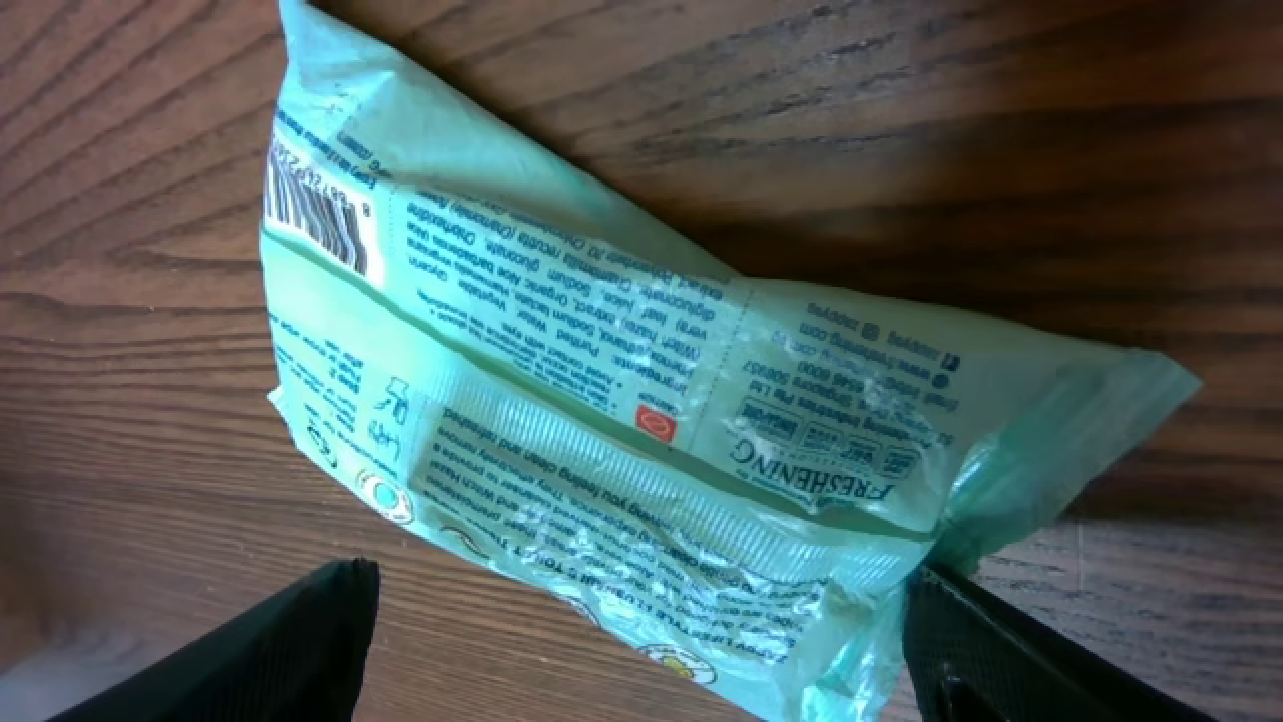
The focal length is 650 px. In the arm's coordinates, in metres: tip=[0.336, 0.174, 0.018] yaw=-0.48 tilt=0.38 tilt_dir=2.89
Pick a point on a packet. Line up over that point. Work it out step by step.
Packet: at (642, 442)
Going straight down, the gripper lands at: (634, 596)
Error right in the image ≈ 0.000 m
Error up in the image ≈ 0.025 m
Image right, in the arm's axes = (cos(yaw), sin(yaw)) = (cos(-0.48), sin(-0.48)) = (0.887, -0.462)
Image up, in the arm's axes = (-sin(yaw), cos(yaw)) = (0.462, 0.887)
Move = error right × image right + error up × image up = 0.000 × (0.887, -0.462) + 0.025 × (0.462, 0.887) = (0.012, 0.022) m
Target = tip + move = (0.336, 0.174) + (0.012, 0.022) = (0.348, 0.196) m
Length of the move = √(0.012² + 0.022²) = 0.025 m
Lined up already (within 0.02 m)? 0.025 ≥ 0.02, so no
